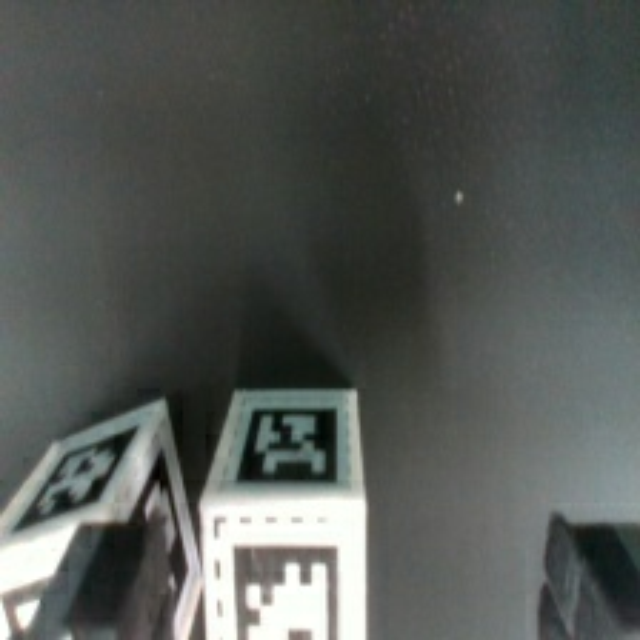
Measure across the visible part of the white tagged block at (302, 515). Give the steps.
Actual span ≈ 3.0 cm
Edges: (201, 515), (364, 515)
Span in pixels = 364 − 201 = 163 px
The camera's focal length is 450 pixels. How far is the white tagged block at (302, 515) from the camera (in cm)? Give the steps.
Distance = focal length × actual span / span in pixels = 450 × 3.0 / 163 = 8.3 cm
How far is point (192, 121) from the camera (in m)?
0.10
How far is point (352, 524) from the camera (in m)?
0.08
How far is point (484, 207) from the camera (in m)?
0.10
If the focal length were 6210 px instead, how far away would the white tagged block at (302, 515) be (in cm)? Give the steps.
Distance = focal length × actual span / span in pixels = 6210 × 3.0 / 163 = 114.3 cm
